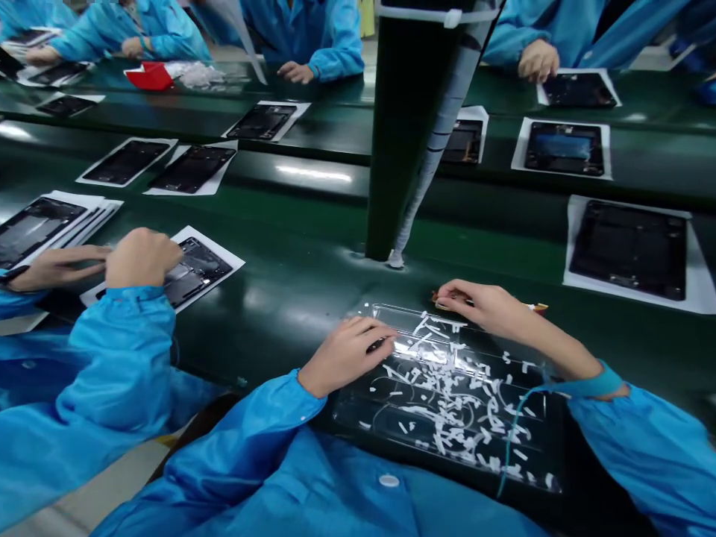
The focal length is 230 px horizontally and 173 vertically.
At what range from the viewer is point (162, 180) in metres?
0.607

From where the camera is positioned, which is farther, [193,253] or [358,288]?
[193,253]

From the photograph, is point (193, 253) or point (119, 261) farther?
point (193, 253)

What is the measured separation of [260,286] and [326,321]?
167mm

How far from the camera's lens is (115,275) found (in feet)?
0.873

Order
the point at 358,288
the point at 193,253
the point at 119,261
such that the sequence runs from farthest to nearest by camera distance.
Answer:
the point at 193,253 → the point at 358,288 → the point at 119,261

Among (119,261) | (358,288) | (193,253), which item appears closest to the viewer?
(119,261)

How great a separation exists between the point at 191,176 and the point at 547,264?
887 mm

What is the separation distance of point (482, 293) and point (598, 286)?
278 mm

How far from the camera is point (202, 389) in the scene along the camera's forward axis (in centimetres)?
50.0

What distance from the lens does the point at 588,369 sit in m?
0.258

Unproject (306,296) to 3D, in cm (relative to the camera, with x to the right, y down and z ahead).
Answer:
(-9.9, 7.1, 43.0)

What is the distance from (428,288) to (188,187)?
68.7 centimetres

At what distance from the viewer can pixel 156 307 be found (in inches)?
11.19

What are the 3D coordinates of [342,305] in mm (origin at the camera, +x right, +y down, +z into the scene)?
(-30, 87, 411)

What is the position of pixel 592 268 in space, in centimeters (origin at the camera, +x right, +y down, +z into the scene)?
(41.8, 0.1, 46.0)

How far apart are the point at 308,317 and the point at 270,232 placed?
251mm

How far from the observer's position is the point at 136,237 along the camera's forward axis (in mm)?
297

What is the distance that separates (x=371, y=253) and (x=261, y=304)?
24.3 cm

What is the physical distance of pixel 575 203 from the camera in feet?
1.740

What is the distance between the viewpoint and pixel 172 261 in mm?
329

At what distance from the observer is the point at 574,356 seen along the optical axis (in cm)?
26.3
